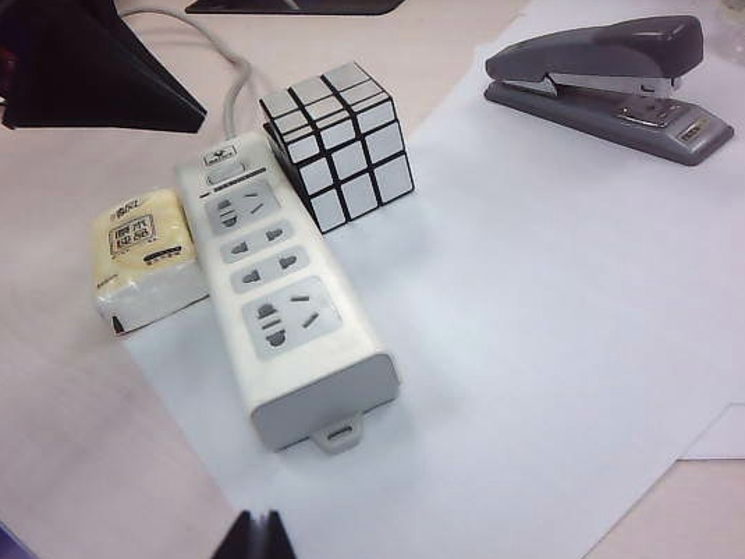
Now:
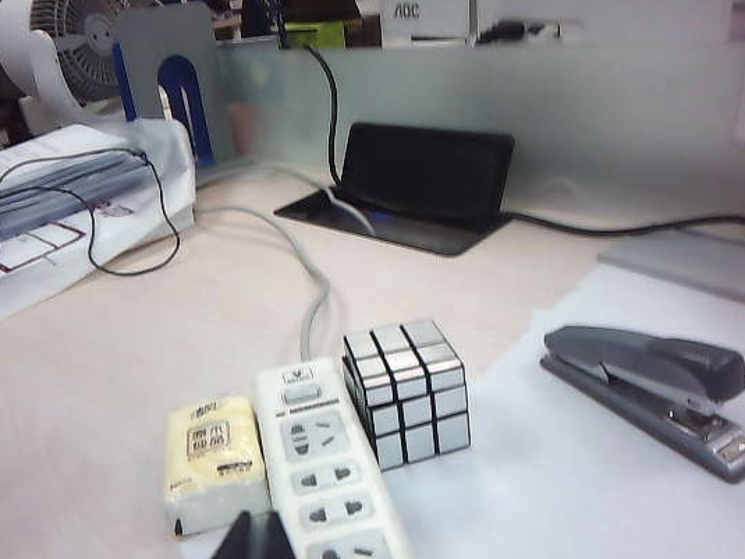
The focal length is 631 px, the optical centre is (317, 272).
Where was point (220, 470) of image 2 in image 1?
[148, 260]
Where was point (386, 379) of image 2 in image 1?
[308, 130]
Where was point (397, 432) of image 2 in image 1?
[332, 188]
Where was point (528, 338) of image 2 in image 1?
[471, 75]
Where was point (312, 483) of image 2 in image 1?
[243, 249]
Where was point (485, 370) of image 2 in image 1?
[427, 115]
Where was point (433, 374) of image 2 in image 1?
[359, 113]
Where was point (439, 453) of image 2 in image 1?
[382, 203]
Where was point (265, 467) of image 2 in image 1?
[195, 248]
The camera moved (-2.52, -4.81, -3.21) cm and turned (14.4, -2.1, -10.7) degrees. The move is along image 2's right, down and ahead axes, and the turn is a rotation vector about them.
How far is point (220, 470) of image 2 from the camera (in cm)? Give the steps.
Match in image 1: (148, 260)
Lens distortion: small
Corrected for the turn = (148, 260) rotated by (-14.4, 2.1, 10.7) degrees = (160, 390)
Shift in y = 390 - 470 = -80 px
Pixels from centre = 390 - 272 = 118 px
Depth = (focal length * move down - pixels from centre * move ahead) / shift = (631 * (-4.81) - 118 * (-3.21)) / (-80) = (-3035.11 - (-378.78)) / (-80) = -2656.33 / (-80) = 33.2 cm
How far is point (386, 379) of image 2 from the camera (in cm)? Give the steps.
Match in image 1: (308, 130)
Lens distortion: small
Corrected for the turn = (308, 130) rotated by (-14.4, 2.1, 10.7) degrees = (342, 293)
Shift in y = 293 - 379 = -86 px
Pixels from centre = 293 - 272 = 21 px
Depth = (focal length * move down - pixels from centre * move ahead) / shift = (631 * (-4.81) - 21 * (-3.21)) / (-86) = (-3035.11 - (-67.41)) / (-86) = -2967.7 / (-86) = 34.5 cm
